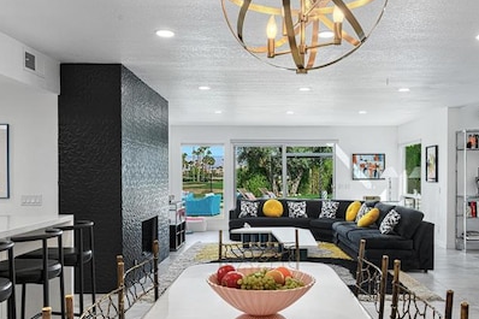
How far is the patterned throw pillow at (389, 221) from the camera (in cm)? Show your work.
Edges: (396, 210), (381, 234)
Actual span ~ 38.0 cm
Apparent span = sqrt((396 - 381)**2 + (234 - 210)**2) = 28 px
Focal length ~ 520 px
Distance = focal length * actual span / apparent span = 520 * 38.0 / 28 = 705.7 cm
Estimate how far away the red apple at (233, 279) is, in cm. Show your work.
Edges: (221, 279), (242, 279)
Actual span ~ 7.0 cm
Apparent span = 242 - 221 = 21 px
Distance = focal length * actual span / apparent span = 520 * 7.0 / 21 = 173.3 cm
